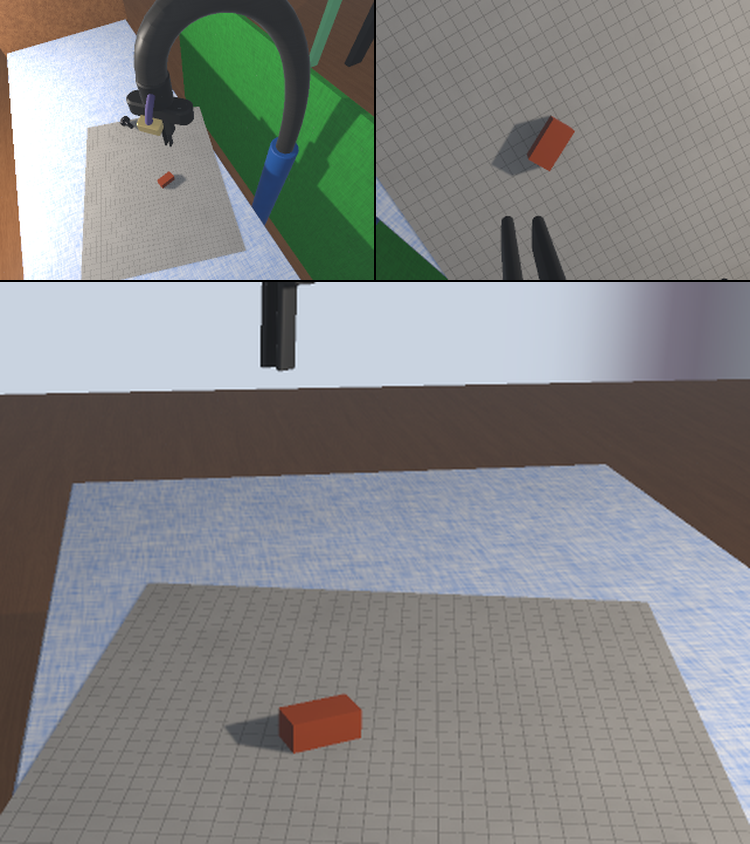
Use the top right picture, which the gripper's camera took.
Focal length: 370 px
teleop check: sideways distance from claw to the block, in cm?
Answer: Right: 4.7 cm.
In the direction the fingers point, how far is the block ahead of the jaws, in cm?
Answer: ~21.4 cm.
